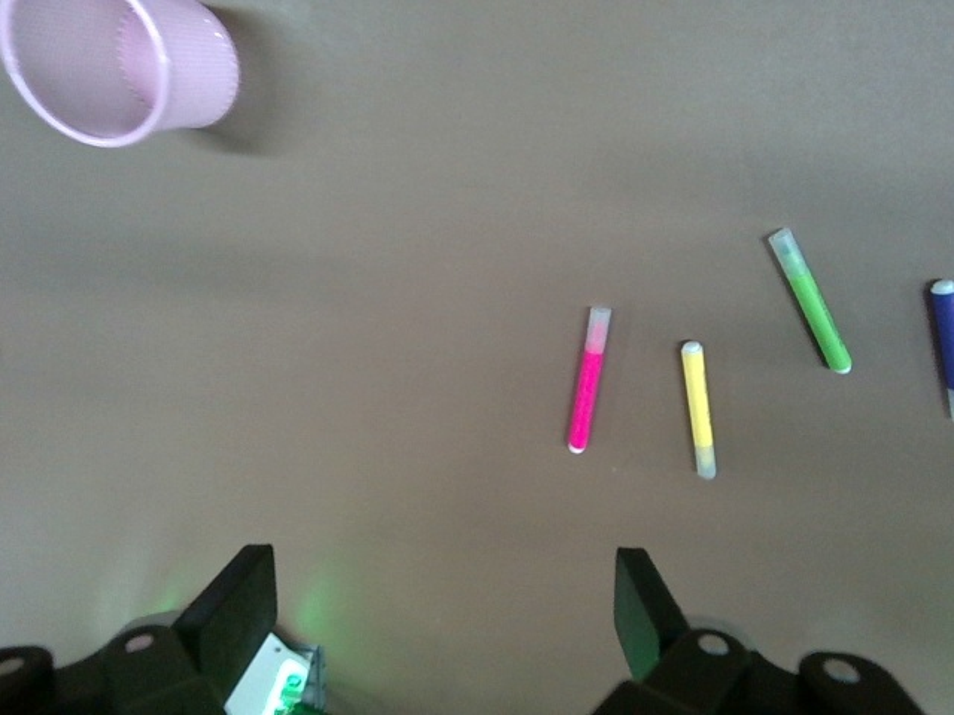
Operator: How much do the fingers need to go left or right to get in line with the pink cup? Measure in centimeters.
Robot: left 23 centimetres
Operator: Relative to the gripper, how far over to the left or right is the pink marker? Measure in centimeters.
Robot: right 10 centimetres
Operator: How far must I push the gripper forward so the fingertips line up with the pink cup? Measure in centimeters.
Robot: ~23 centimetres
Operator: Compute the distance along the gripper's forward axis from the finger tips to the pink marker. Measure in centimeters.
Robot: ~31 centimetres
Operator: From the camera's perspective on the wrist, up or down to point at the pink cup?
Robot: up
Operator: Do the fingers need to come up or go down in the wrist cam's view to aim at the pink marker?
Robot: up
